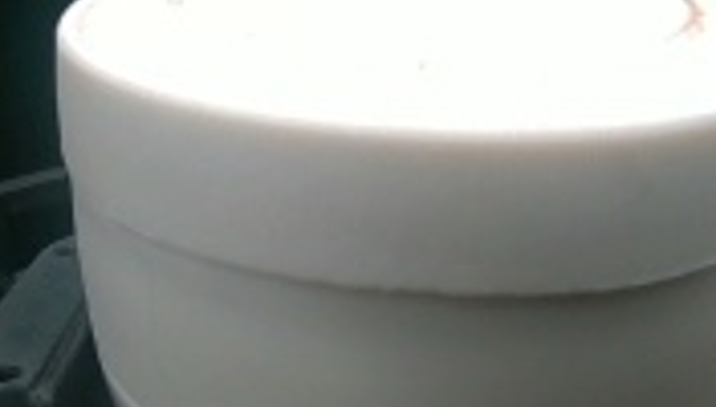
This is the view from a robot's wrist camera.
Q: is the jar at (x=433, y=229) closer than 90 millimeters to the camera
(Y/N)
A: Y
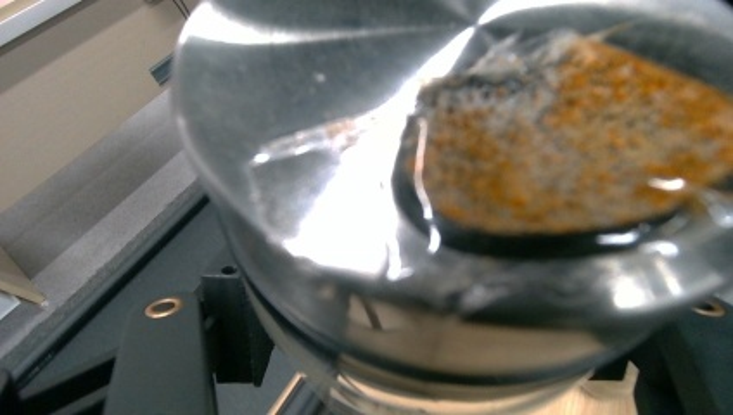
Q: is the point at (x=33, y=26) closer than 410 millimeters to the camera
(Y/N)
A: N
